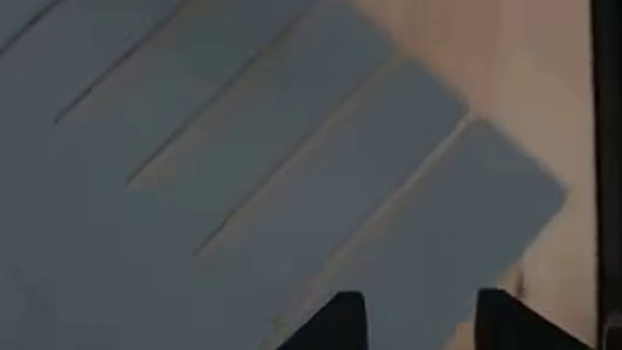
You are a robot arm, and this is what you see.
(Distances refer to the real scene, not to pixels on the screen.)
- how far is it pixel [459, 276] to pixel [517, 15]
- 93 mm
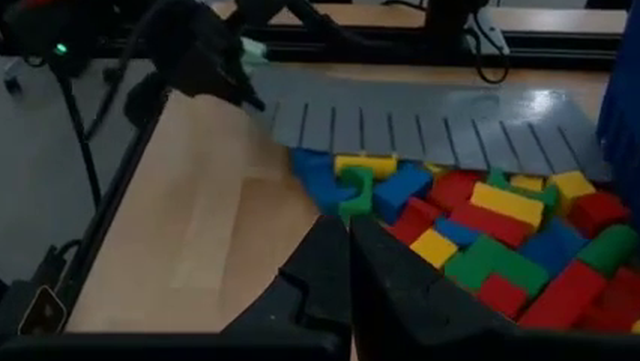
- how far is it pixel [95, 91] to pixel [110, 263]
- 1635 mm
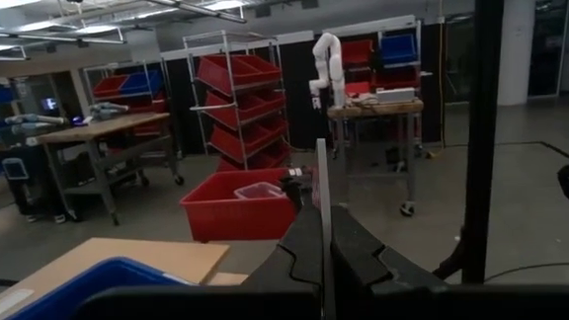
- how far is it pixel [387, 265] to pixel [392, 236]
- 2572 mm
